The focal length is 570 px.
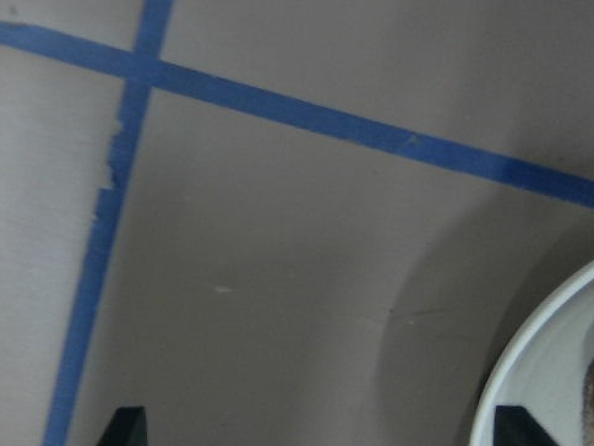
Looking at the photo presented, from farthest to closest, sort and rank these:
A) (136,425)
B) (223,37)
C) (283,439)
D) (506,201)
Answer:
(283,439)
(506,201)
(223,37)
(136,425)

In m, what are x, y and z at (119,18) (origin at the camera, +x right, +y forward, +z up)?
(-0.062, 0.194, 0.071)

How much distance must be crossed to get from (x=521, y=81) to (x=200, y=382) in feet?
0.554

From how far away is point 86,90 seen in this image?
0.200m

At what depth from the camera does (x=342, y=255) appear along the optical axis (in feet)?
0.725

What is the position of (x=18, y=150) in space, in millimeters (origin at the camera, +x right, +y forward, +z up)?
(-102, 204, 27)

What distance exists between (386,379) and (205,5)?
16.0 centimetres

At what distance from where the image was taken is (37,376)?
0.745ft

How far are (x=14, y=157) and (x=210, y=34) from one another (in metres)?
0.085

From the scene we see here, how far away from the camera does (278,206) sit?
214mm

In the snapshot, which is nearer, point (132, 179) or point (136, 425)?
point (136, 425)

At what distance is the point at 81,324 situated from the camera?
222 millimetres

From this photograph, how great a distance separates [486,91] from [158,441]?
19.1 centimetres

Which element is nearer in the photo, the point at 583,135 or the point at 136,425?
the point at 136,425

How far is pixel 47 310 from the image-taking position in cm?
22.0

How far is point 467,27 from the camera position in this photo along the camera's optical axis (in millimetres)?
202

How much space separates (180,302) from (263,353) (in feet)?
0.130

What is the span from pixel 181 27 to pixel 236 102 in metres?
0.032

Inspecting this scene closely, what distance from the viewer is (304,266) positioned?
22.1 cm

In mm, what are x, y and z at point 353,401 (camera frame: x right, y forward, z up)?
(23, 238, -74)

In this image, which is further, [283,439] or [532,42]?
[283,439]

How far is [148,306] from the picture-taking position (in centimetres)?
22.2

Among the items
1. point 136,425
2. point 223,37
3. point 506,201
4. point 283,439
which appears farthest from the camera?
point 283,439
